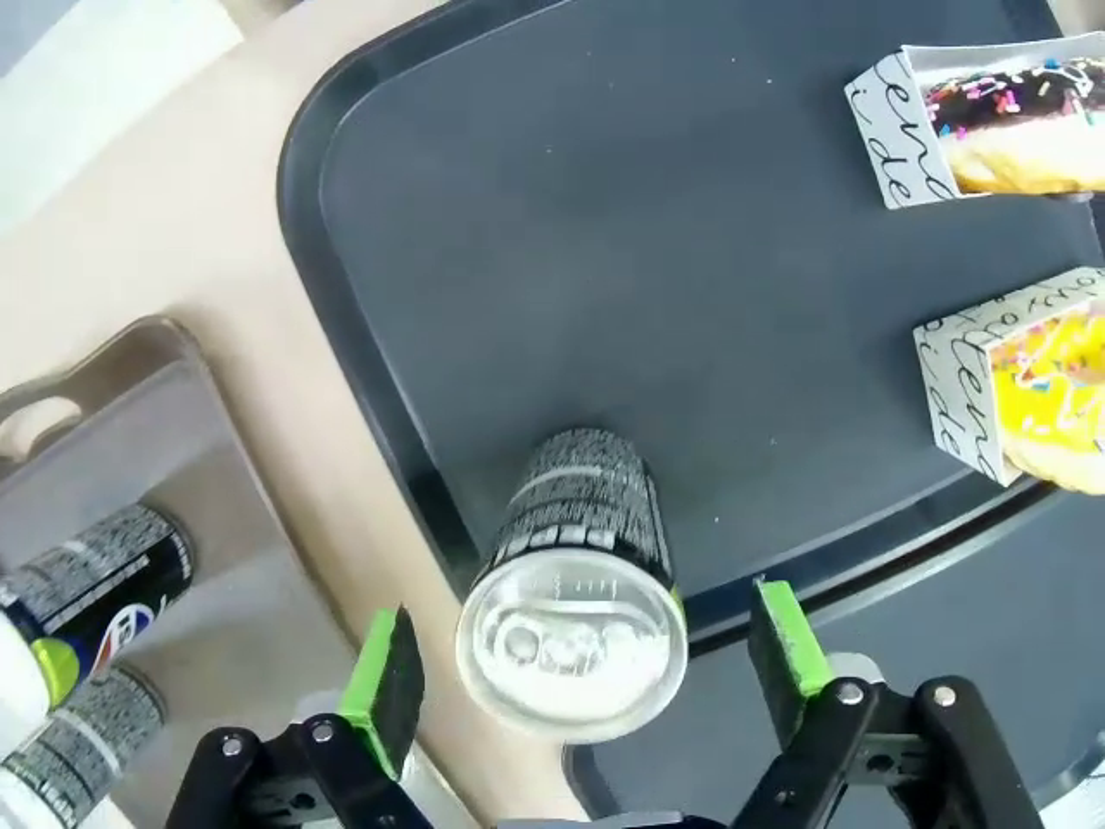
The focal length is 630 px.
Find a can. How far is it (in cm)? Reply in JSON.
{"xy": [570, 596], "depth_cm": 12.8}
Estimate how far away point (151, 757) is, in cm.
31.1
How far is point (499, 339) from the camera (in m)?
0.231
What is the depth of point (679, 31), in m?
0.198
